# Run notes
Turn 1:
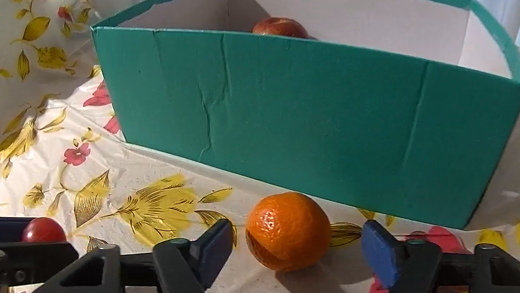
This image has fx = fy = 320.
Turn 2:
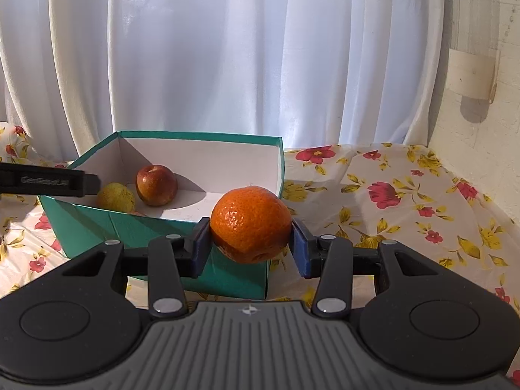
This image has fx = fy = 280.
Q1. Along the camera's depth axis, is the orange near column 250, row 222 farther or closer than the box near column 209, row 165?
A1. closer

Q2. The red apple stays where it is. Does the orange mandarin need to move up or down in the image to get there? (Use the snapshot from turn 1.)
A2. up

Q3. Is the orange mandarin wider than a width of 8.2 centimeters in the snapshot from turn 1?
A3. no

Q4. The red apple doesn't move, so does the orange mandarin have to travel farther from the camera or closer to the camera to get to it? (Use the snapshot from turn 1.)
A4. farther

